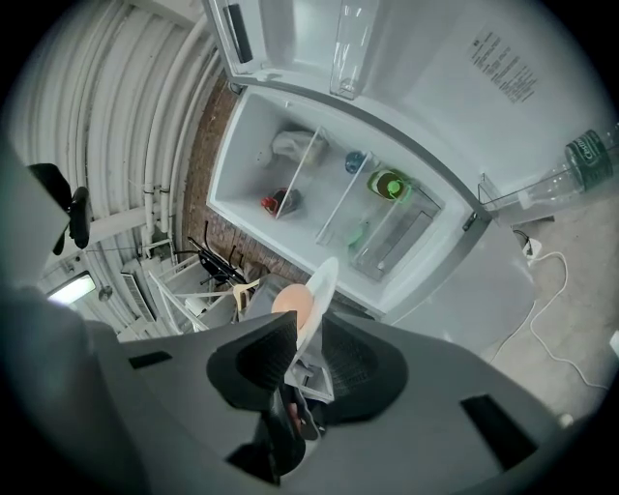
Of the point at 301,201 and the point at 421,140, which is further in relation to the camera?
the point at 301,201

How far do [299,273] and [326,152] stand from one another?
37.37 inches

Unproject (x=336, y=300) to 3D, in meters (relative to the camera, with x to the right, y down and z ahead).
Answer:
(0.136, 0.286, 0.671)

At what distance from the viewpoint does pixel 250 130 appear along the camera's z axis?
44.2 centimetres

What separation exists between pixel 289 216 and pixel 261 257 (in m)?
0.73

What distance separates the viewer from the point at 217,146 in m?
1.01

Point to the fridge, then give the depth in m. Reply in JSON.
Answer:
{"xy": [318, 174], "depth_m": 0.768}

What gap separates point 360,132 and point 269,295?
77.9 cm

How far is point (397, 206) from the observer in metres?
0.44

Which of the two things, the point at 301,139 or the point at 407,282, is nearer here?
the point at 407,282

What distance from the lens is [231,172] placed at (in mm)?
501

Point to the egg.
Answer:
(293,307)

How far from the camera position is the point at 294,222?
683 millimetres

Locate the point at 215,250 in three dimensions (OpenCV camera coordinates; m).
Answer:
(-1.033, 0.105, 1.455)

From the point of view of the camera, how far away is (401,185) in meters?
0.40

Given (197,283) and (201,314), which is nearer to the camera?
(201,314)

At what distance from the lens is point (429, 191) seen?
37.9cm

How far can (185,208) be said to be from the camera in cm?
138.9

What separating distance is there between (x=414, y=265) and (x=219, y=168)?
753mm

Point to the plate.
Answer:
(318,291)
